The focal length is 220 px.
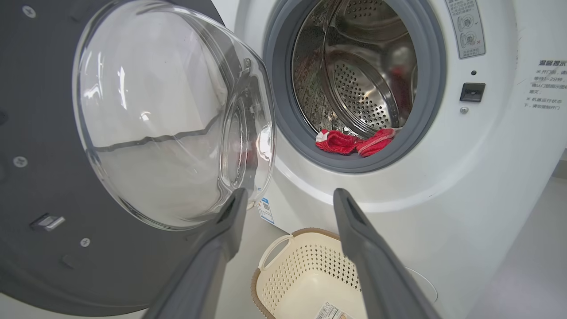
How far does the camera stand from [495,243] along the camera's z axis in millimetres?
289

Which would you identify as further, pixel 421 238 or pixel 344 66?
pixel 344 66

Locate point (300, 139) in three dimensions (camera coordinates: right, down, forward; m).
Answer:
(0.043, -0.086, 0.502)

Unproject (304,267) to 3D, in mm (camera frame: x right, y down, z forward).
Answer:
(61, 243, 581)

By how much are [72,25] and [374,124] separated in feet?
2.38

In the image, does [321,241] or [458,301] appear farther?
[321,241]

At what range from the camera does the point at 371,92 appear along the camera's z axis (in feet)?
2.23

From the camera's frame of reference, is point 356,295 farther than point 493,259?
Yes

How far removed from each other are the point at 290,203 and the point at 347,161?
0.752 feet

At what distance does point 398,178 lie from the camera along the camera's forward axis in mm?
361

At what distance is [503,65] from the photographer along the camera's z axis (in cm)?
21.2

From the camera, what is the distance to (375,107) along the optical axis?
2.263 ft

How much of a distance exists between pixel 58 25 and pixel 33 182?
0.360ft

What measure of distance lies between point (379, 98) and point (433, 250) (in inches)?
18.92

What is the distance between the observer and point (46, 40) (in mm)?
137

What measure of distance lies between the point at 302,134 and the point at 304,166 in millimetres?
75

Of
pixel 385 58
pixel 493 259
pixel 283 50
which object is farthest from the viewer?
pixel 385 58

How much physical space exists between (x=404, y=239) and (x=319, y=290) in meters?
0.27

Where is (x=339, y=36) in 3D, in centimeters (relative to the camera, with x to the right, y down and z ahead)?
(17.6, -42.4, 65.5)

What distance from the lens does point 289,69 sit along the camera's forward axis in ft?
1.59

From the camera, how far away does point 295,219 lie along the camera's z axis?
2.047 ft

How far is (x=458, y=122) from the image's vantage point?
0.878ft

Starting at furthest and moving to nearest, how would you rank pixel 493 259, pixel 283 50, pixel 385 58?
pixel 385 58, pixel 283 50, pixel 493 259
